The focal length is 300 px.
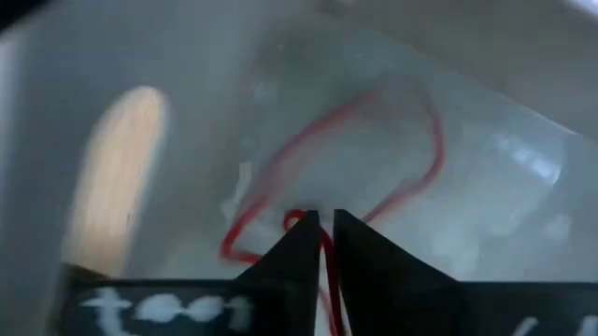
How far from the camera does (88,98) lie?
0.10 metres

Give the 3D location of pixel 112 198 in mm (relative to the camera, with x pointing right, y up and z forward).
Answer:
(-74, -11, 117)

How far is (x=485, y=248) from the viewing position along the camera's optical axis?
0.409 ft

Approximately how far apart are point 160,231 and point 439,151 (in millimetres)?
113

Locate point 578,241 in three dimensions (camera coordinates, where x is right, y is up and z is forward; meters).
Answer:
(0.114, -0.029, 0.123)

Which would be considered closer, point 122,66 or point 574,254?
point 122,66

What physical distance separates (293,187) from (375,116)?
0.125 feet

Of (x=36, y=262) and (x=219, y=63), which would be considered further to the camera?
(x=36, y=262)

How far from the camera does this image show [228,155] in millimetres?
106

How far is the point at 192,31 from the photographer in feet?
0.32

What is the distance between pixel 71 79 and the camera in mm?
103

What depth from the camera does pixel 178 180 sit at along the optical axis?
0.11 m

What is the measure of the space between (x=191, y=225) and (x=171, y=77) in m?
0.06

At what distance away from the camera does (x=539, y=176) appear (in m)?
0.12

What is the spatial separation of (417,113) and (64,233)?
146mm

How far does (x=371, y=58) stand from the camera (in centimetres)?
9.9

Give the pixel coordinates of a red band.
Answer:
(375, 160)
